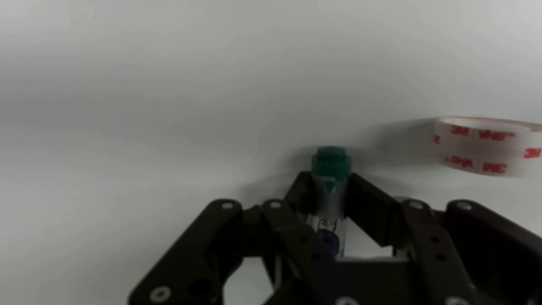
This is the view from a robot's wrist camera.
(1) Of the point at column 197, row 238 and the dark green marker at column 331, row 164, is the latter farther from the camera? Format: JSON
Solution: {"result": true}
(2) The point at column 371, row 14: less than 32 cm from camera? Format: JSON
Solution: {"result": true}
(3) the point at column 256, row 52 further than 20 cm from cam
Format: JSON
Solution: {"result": false}
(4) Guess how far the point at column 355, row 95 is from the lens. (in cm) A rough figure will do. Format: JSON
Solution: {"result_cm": 16}
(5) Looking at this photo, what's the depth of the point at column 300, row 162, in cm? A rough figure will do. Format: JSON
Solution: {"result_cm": 17}
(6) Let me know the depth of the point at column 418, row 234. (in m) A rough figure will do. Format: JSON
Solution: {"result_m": 0.10}
